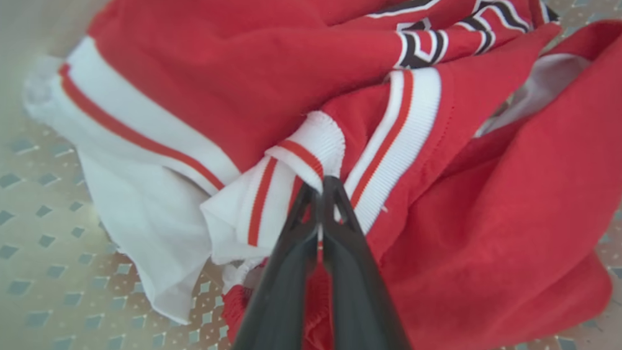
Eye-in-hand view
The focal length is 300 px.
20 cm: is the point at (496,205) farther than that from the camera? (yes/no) No
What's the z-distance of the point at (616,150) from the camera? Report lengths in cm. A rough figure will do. Approx. 11 cm
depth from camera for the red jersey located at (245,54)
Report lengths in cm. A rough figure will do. Approx. 9 cm
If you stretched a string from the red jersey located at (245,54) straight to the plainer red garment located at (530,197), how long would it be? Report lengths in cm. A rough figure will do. Approx. 11 cm
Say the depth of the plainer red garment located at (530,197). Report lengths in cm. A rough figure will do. Approx. 11 cm
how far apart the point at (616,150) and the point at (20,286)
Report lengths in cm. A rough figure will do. Approx. 23 cm
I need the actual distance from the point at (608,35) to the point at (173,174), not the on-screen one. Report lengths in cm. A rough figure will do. Approx. 17 cm
